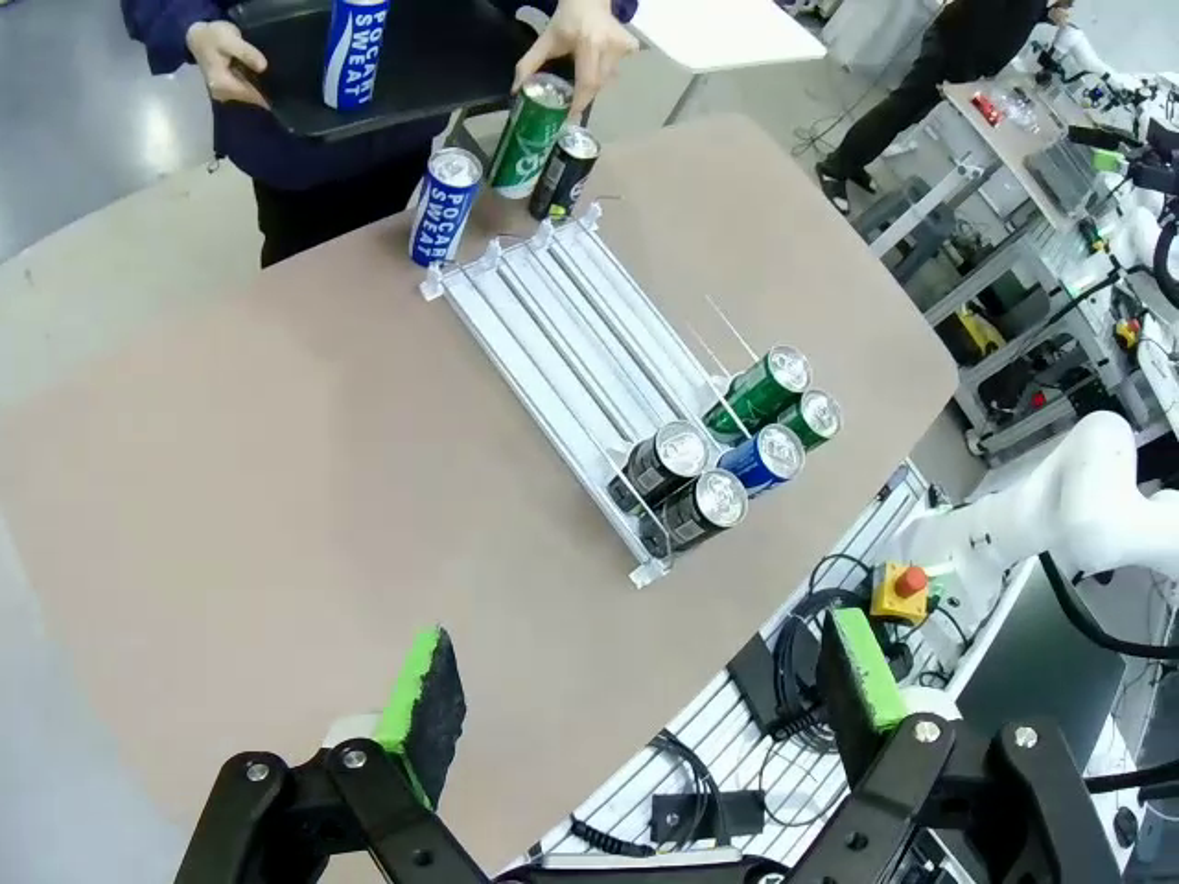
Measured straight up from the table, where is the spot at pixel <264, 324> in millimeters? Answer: 0 mm
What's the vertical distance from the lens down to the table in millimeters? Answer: 576 mm
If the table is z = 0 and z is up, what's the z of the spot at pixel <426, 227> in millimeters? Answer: 61 mm
